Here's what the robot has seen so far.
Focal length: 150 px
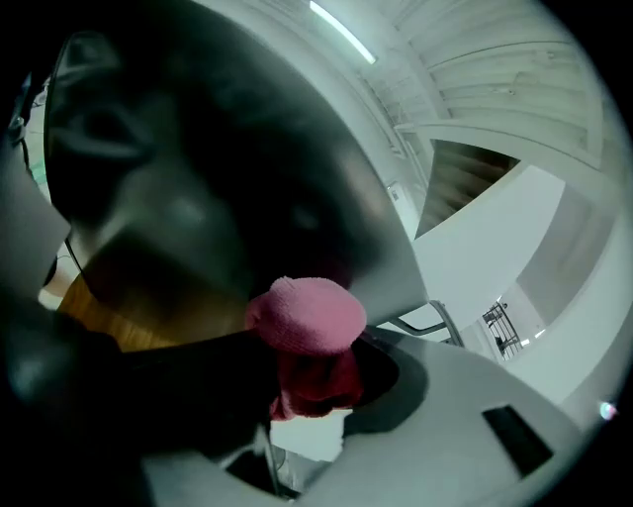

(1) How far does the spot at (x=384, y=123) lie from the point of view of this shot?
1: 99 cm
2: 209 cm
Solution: 2
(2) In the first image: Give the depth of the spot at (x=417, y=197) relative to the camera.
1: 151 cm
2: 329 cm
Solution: 2
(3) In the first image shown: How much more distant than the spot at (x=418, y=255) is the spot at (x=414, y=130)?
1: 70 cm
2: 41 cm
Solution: 1
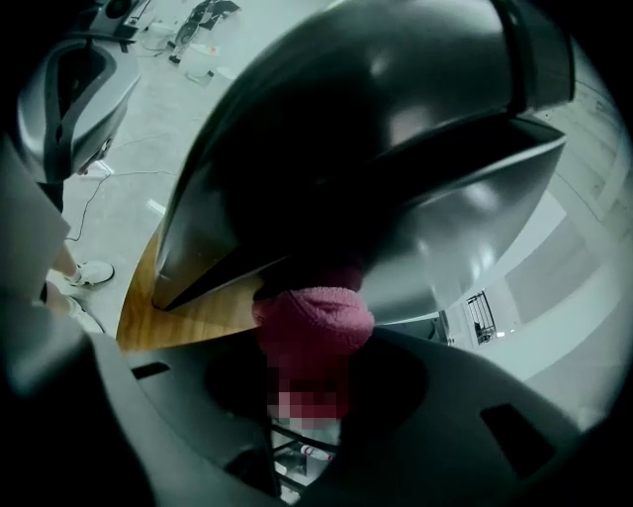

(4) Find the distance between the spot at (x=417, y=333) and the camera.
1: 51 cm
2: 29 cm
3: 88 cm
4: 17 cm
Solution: 3
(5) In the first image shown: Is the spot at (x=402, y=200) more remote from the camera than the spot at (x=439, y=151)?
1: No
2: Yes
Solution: 2
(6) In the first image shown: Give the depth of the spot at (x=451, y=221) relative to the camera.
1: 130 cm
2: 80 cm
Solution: 2
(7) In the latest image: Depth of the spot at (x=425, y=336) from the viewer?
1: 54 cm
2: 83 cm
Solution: 2
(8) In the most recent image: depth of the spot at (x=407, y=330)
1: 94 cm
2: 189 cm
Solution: 1
